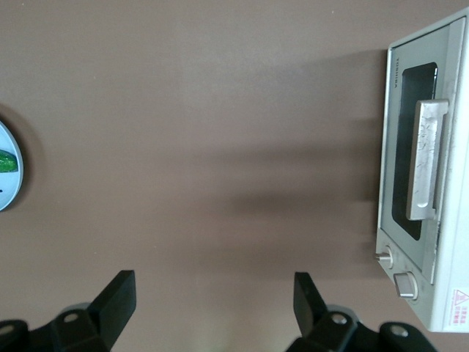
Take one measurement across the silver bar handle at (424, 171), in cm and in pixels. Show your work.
Real span ≈ 13.3 cm
Opposite edges: (420, 219), (432, 100)
Span in pixels = √((432 − 420)² + (219 − 100)²) = 120 px
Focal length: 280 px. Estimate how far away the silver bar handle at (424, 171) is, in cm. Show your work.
Depth = focal length × real span ÷ span in pixels = 280 × 13.3 ÷ 120 = 31.0 cm
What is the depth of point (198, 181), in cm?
53.1
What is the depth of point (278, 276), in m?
0.569
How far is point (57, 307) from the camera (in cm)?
62.8
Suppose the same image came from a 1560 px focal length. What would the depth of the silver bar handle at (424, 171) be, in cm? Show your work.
Depth = focal length × real span ÷ span in pixels = 1560 × 13.3 ÷ 120 = 172.9 cm
